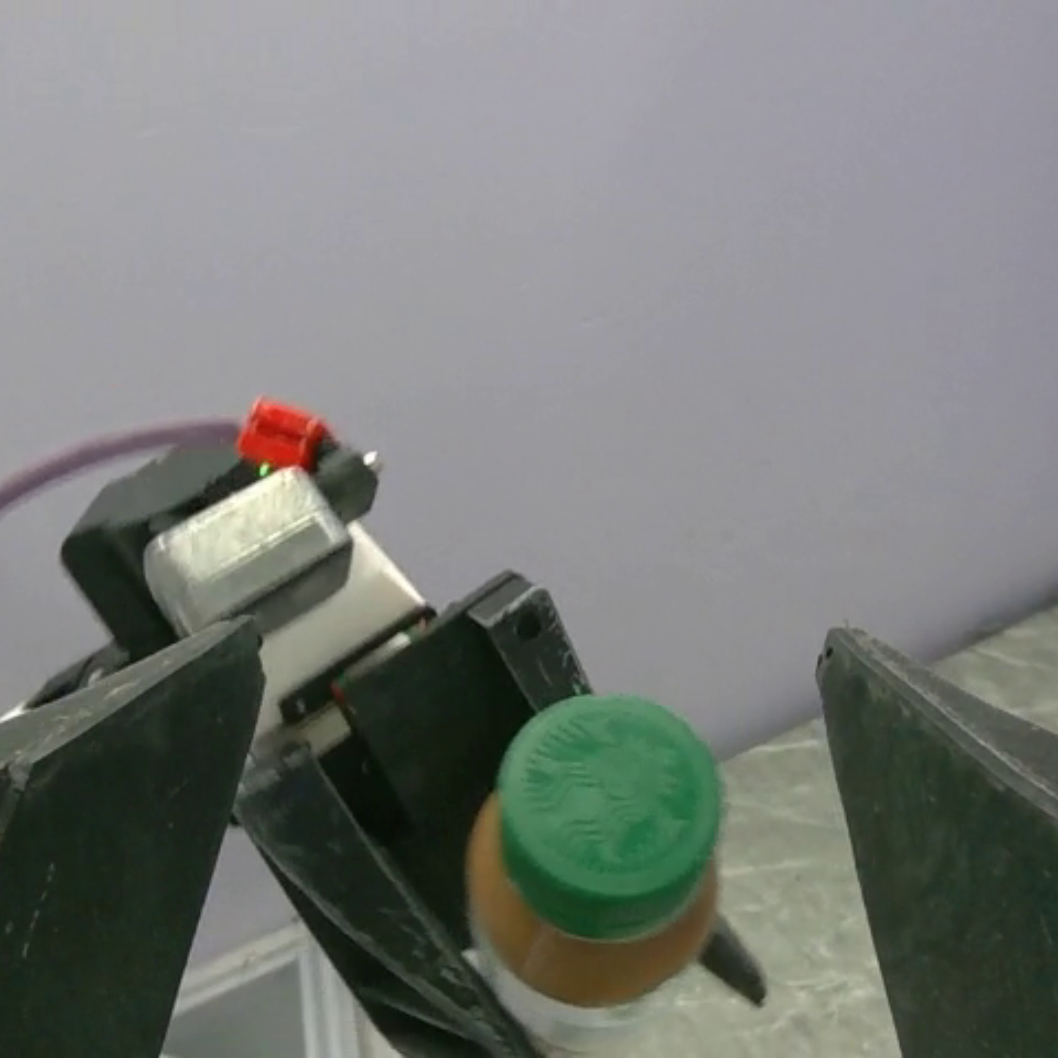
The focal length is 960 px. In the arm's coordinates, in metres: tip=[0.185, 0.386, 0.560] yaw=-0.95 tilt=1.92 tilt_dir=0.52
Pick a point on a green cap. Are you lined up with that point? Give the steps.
Green cap: at (611, 794)
Where the gripper would land if it went straight down: (590, 795)
Offset right in the picture ≈ 0.003 m
Offset up in the picture ≈ 0.000 m
Picture right, in the arm's axes = (cos(yaw), sin(yaw)) = (cos(-0.95), sin(-0.95)) = (0.582, -0.813)
Picture up, in the arm's axes = (-sin(yaw), cos(yaw)) = (0.813, 0.582)
Move = offset right × picture right + offset up × picture up = 0.003 × (0.582, -0.813) + 0.000 × (0.813, 0.582) = (0.002, -0.002) m
Target = tip + move = (0.185, 0.386) + (0.002, -0.002) = (0.187, 0.384) m
Length of the move = √(0.002² + (-0.002)²) = 0.003 m
Lined up (within 0.02 m)? 0.003 < 0.02, so yes
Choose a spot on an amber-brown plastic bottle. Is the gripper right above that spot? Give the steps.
Amber-brown plastic bottle: at (591, 860)
Where the gripper would land if it went straight down: (590, 795)
Offset right in the picture ≈ -0.002 m
Offset up in the picture ≈ -0.010 m
Picture right, in the arm's axes = (cos(yaw), sin(yaw)) = (cos(-0.95), sin(-0.95)) = (0.582, -0.813)
Picture up, in the arm's axes = (-sin(yaw), cos(yaw)) = (0.813, 0.582)
Move = offset right × picture right + offset up × picture up = -0.002 × (0.582, -0.813) + (-0.010) × (0.813, 0.582) = (-0.009, -0.004) m
Target = tip + move = (0.185, 0.386) + (-0.009, -0.004) = (0.176, 0.382) m
Length of the move = √((-0.009)² + (-0.004)²) = 0.010 m
Lined up (within 0.02 m)? 0.010 < 0.02, so yes
